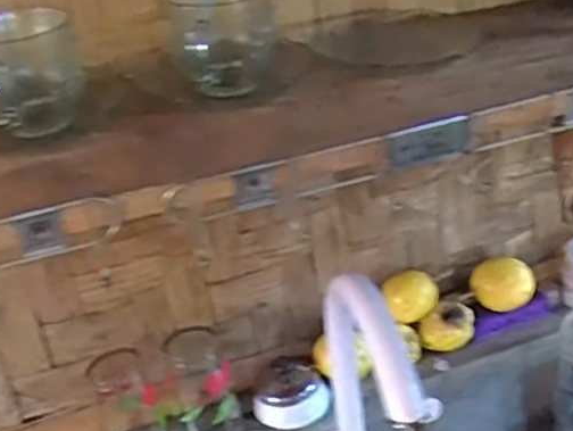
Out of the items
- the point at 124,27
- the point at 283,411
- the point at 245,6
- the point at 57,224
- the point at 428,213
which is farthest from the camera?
the point at 428,213

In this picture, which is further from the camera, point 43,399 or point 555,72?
point 43,399

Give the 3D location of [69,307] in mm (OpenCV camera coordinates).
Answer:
(-200, 85, 642)

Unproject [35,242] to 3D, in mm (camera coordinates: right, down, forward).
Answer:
(-150, 16, 414)

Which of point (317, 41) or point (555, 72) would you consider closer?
point (555, 72)

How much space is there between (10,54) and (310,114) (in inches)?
8.69

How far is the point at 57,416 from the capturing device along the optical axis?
0.668m

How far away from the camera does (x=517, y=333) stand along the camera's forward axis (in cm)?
72.3

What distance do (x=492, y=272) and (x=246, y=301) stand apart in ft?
0.830

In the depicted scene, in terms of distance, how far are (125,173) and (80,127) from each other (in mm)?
79

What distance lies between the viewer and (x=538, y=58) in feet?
1.796

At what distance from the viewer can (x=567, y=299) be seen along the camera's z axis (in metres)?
0.764

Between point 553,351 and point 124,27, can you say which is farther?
point 553,351

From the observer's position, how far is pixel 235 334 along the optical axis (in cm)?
69.2

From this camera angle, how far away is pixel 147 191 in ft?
1.393

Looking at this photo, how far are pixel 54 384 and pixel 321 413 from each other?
0.255 metres

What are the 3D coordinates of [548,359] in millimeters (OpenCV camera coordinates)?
(268, 148, 725)

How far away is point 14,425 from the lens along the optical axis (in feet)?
2.151

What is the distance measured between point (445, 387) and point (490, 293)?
10.8 centimetres

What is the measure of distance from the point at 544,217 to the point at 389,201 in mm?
194

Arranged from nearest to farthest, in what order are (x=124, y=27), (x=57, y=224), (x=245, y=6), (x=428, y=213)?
(x=57, y=224) < (x=245, y=6) < (x=124, y=27) < (x=428, y=213)

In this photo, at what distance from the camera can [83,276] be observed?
2.083 feet

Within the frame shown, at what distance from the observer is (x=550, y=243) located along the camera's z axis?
75.4 centimetres
